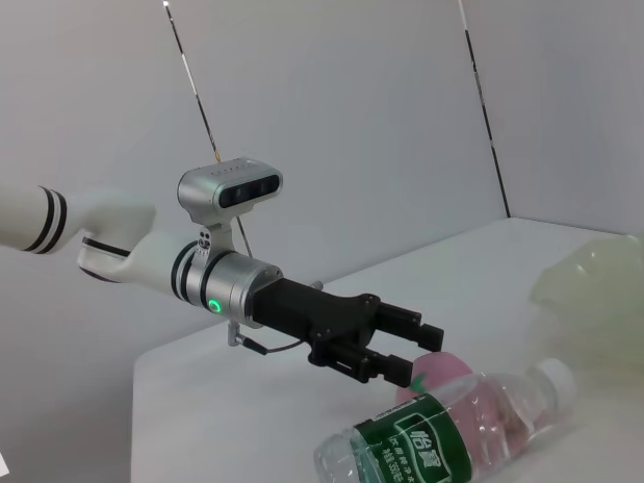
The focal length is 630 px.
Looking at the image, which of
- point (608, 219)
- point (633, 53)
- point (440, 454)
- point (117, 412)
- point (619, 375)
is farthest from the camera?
point (117, 412)

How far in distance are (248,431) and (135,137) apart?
0.451 m

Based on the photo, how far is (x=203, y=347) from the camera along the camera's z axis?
0.832 meters

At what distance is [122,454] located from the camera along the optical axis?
913mm

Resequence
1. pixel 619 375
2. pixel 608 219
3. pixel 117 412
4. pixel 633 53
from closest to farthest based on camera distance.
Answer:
pixel 619 375, pixel 633 53, pixel 608 219, pixel 117 412

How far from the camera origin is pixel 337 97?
891 millimetres

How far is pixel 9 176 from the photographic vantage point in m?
0.816

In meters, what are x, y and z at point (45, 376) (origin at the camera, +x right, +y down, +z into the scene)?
(-0.375, 0.183, 0.867)

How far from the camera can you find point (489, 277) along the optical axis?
30.28 inches

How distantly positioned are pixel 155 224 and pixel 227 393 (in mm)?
306

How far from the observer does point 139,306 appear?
88.3cm

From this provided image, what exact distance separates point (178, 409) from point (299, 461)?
21.1 cm

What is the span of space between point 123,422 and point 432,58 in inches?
26.81

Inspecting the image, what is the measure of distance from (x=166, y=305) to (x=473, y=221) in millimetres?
477

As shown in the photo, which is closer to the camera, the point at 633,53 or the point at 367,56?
the point at 633,53

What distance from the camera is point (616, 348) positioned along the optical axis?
0.495 meters

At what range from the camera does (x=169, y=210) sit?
2.857 feet

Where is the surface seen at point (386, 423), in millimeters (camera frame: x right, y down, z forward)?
(40, 114, 396)

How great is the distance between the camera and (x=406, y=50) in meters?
0.898

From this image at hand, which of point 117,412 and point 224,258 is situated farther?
point 117,412

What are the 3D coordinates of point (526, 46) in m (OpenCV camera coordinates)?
(0.257, -0.245, 0.795)

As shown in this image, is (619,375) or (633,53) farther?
(633,53)

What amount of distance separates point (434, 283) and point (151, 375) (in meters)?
0.372
